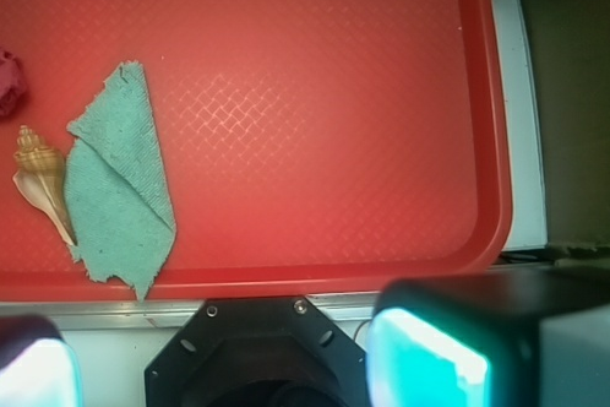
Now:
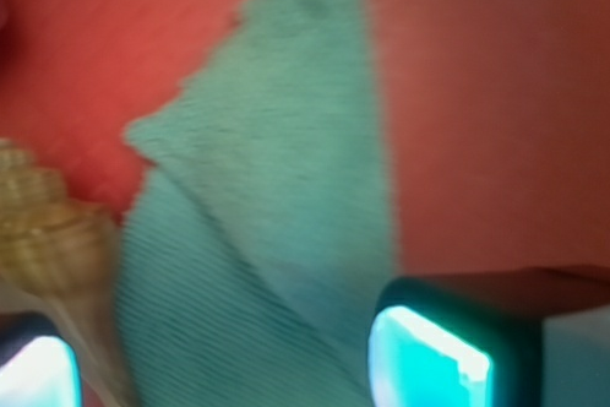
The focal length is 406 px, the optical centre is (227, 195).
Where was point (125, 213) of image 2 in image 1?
[67, 155]
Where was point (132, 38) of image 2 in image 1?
[70, 94]
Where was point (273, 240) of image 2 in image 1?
[113, 152]
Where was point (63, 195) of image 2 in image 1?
[44, 143]
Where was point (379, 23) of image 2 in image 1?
[155, 83]
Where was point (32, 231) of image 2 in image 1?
[35, 149]
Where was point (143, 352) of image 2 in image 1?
[74, 209]
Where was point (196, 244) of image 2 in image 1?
[93, 163]
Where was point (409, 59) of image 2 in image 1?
[167, 94]
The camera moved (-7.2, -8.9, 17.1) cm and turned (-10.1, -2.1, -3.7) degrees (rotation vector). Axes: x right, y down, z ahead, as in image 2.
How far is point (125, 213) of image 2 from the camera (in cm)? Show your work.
Match in image 1: (67, 155)
Lens distortion: small
With the camera's turn undone = (67, 155) rotated by (10.1, 2.1, 3.7) degrees = (84, 72)
Disparity in y = 72 − 213 = -141 px
Pixels from centre = 72 − 195 = -123 px
Depth = (focal length × move down − pixels from centre × move ahead) / disparity = (406 × (-8.9) − (-123) × 17.1) / (-141) = (-3613.4 − (-2103.3)) / (-141) = -1510.1 / (-141) = 10.7 cm
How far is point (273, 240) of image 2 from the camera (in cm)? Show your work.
Match in image 1: (113, 152)
Lens distortion: small
With the camera's turn undone = (113, 152) rotated by (10.1, 2.1, 3.7) degrees = (130, 71)
Disparity in y = 71 − 240 = -169 px
Pixels from centre = 71 − 195 = -124 px
Depth = (focal length × move down − pixels from centre × move ahead) / disparity = (406 × (-8.9) − (-124) × 17.1) / (-169) = (-3613.4 − (-2120.4)) / (-169) = -1493 / (-169) = 8.8 cm
